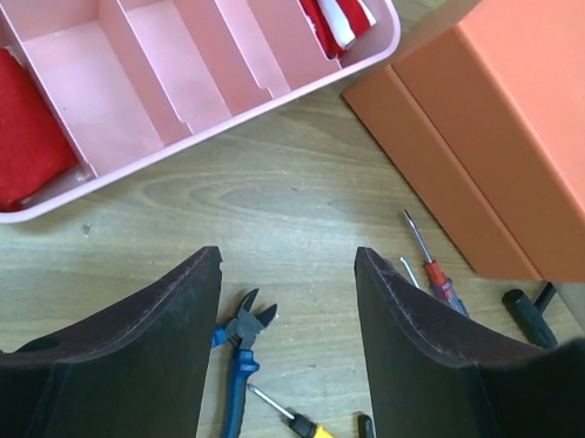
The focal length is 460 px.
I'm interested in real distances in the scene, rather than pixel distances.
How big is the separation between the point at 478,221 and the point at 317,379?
193mm

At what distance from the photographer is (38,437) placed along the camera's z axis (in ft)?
0.185

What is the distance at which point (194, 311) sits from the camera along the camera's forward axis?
115 millimetres

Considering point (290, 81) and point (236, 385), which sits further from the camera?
point (290, 81)

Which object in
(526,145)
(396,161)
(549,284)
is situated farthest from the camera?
(549,284)

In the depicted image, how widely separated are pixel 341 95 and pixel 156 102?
17.5 centimetres

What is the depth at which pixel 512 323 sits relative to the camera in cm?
47.8

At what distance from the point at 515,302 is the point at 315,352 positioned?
8.73 inches

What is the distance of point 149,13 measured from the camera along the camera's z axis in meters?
0.344

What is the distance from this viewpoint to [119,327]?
0.086 metres

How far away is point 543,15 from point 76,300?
14.97 inches

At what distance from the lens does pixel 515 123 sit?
298 mm

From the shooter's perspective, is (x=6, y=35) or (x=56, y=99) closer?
(x=6, y=35)

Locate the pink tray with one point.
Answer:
[208,129]

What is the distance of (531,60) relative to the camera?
304 mm

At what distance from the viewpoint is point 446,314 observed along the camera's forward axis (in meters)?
0.089

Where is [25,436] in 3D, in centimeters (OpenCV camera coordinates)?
(-3.1, 2.5, 5.4)

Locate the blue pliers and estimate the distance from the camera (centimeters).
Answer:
[234, 364], 33.9 centimeters

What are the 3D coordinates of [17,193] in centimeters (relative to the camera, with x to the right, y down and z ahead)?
(-15.0, -1.4, 25.2)
